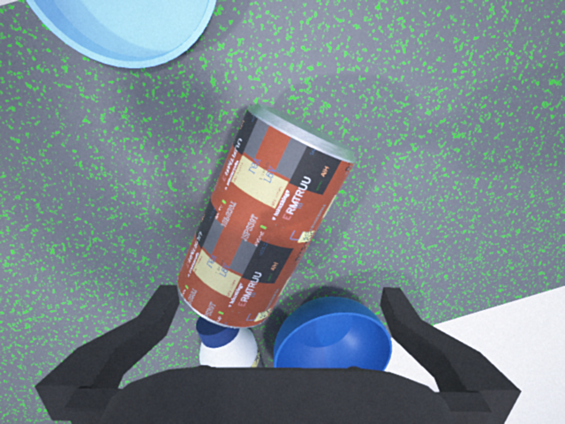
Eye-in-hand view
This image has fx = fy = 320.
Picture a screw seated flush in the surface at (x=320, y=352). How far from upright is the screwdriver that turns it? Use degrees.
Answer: Around 40°
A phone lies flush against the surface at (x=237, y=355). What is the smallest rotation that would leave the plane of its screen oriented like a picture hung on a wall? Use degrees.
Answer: Around 49°
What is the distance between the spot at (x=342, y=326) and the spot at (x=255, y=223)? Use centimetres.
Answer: Around 17 cm
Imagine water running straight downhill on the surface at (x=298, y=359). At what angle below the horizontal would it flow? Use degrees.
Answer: Around 50°
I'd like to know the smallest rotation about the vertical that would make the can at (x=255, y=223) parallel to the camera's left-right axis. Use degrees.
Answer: Around 64°
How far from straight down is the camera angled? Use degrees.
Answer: Around 25°
